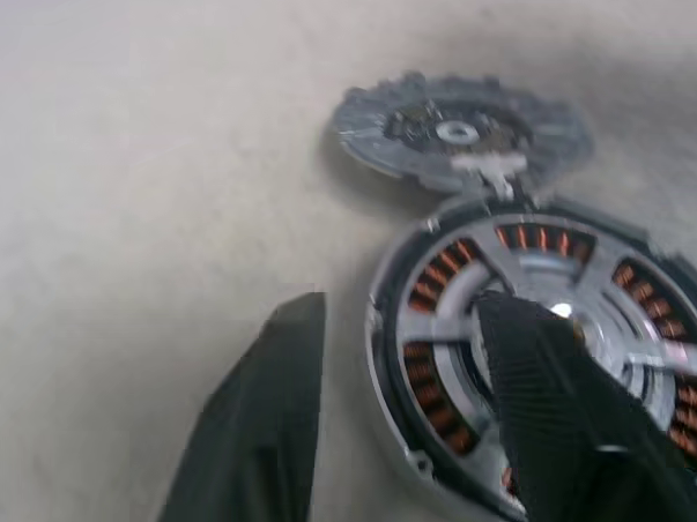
1. Which lies at the greater depth: the spoked rotor at 607,343 or the point at 235,126? Reply in plain English.
Looks like the point at 235,126.
2. What is the distance between the camera and the point at 216,282 (centimetres)? No need to be exact. Reply in plain English.
It's roughly 15 centimeters from the lens.
3. Along the viewing direction, how far away is the point at 119,281 (centimetres)? No need to be exact. Reply in plain English.
Around 15 centimeters.
4. Is the point at 508,447 farther from the camera than the point at 606,195?
Nope
5. If I drew a straight line from the spoked rotor at 607,343 to the point at 606,195, how long would it be (centimetres)? No need to be exact. Reply in plain English.
About 8 centimeters, straight-line.
